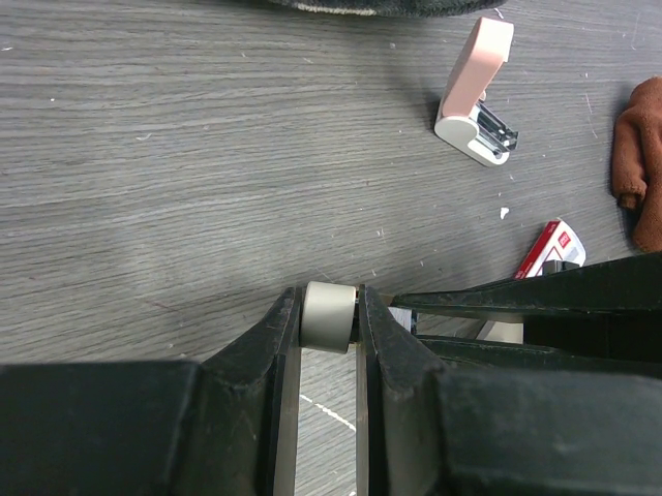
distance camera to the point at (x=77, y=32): 16.1 cm.
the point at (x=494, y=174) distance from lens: 27.6 cm.
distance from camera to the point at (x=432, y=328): 23.7 cm.
